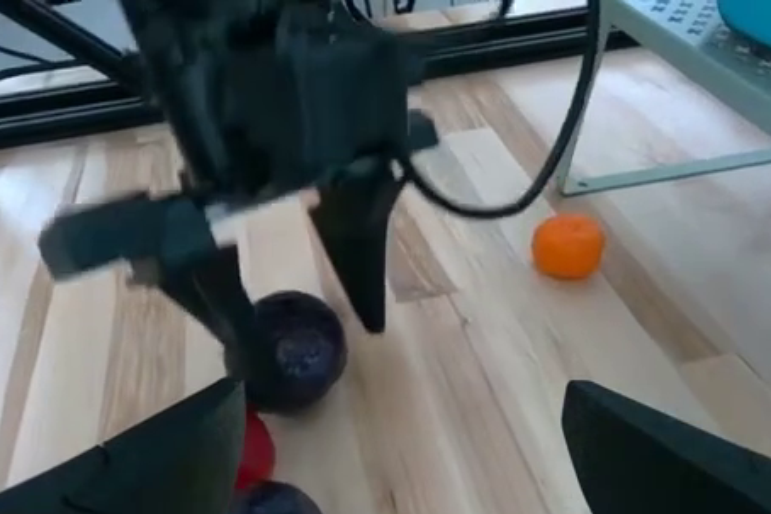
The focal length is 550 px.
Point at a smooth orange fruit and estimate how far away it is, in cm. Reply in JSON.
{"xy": [569, 238], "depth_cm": 33.3}
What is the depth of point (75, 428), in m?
0.294
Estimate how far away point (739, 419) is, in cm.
27.2
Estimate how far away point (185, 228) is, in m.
0.197
